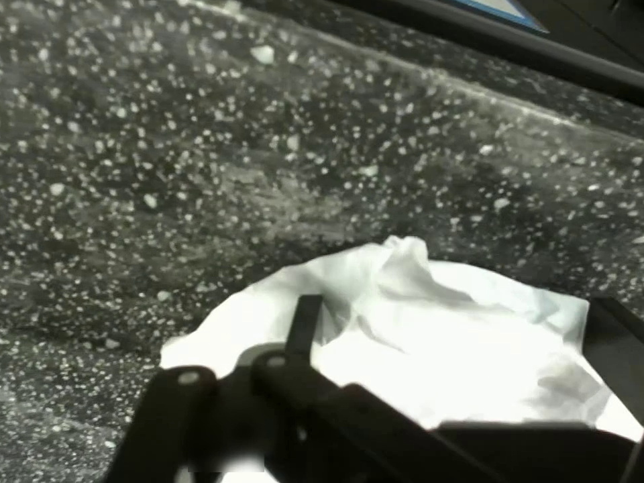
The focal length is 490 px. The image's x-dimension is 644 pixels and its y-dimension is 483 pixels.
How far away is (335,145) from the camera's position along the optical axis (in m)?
0.14

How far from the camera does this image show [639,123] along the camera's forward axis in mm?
136

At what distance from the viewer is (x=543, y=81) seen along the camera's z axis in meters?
0.14

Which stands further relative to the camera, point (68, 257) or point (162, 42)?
point (68, 257)

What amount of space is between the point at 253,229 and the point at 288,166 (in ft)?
0.09

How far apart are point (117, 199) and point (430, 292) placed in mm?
101

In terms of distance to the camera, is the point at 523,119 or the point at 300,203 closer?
the point at 523,119

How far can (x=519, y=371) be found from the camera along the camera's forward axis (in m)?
0.16

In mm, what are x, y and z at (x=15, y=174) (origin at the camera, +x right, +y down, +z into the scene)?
(-91, -20, 155)

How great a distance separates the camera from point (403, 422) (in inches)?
3.41

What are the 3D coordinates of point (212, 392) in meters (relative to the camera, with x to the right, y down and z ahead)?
(-0.023, 0.033, 0.108)

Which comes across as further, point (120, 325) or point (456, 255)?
point (120, 325)

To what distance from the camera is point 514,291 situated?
157 millimetres

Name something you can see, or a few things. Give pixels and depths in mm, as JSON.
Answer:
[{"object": "paper", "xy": [441, 356], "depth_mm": 156}]

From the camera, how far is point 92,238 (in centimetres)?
16.7

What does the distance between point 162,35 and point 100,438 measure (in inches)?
7.68

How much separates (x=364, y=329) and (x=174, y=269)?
2.67 inches

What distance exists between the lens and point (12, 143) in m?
0.15
